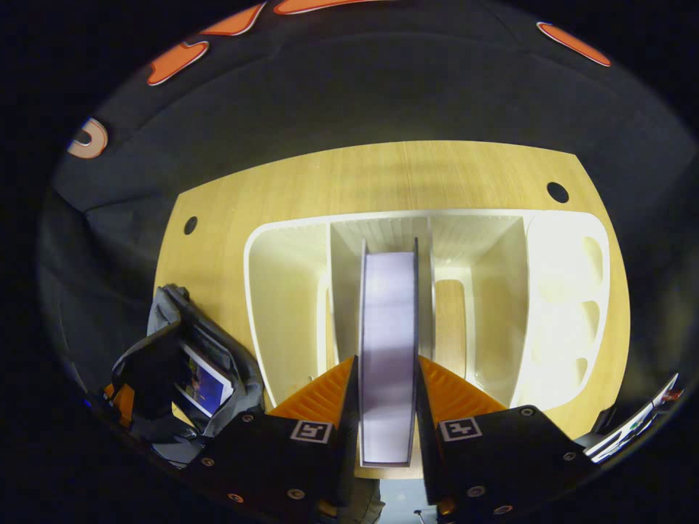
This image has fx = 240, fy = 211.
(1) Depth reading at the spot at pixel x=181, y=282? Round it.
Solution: 49 centimetres
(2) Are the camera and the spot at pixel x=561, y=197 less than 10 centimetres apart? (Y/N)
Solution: N
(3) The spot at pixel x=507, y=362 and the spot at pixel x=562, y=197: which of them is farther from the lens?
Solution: the spot at pixel x=562, y=197
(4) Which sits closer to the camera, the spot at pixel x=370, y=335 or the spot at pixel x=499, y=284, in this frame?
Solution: the spot at pixel x=370, y=335
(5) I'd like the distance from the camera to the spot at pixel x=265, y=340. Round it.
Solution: 22 centimetres
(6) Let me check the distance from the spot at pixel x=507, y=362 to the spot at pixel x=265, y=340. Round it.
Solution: 25 centimetres
